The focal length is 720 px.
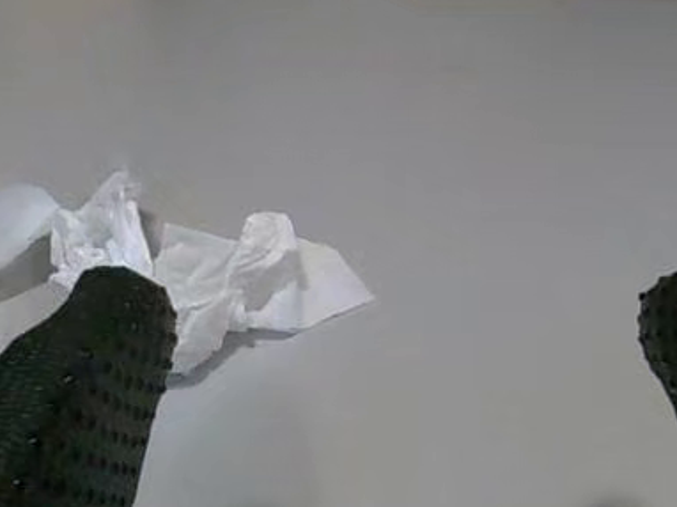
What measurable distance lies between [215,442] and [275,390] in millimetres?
22

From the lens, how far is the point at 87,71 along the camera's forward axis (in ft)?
1.343

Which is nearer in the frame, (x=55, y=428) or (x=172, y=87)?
(x=55, y=428)

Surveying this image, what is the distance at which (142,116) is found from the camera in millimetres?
351

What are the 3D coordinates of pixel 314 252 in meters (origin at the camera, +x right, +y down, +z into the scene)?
(-0.008, 0.000, 0.234)

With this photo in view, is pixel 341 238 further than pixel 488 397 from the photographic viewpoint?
Yes

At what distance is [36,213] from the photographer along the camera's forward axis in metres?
0.228

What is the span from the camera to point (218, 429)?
0.586 feet

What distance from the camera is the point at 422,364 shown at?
19.7 centimetres

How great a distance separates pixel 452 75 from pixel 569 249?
0.185m

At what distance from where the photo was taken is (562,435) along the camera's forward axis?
0.174 meters

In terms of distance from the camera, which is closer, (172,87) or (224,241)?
(224,241)

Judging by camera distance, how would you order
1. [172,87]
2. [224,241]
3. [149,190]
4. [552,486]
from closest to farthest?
1. [552,486]
2. [224,241]
3. [149,190]
4. [172,87]

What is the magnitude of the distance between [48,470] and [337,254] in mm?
175

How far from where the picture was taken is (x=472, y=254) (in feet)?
0.795

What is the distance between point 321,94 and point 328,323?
0.192 meters

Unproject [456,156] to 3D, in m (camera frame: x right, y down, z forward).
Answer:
(0.051, -0.042, 0.308)

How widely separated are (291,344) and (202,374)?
0.086 ft

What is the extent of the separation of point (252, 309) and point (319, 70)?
0.766 feet

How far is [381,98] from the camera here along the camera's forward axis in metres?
0.369

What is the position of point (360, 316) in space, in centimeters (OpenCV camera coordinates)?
(0.7, 1.9, 21.6)

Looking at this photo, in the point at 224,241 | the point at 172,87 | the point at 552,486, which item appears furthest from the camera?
the point at 172,87

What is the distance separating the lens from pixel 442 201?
0.899ft
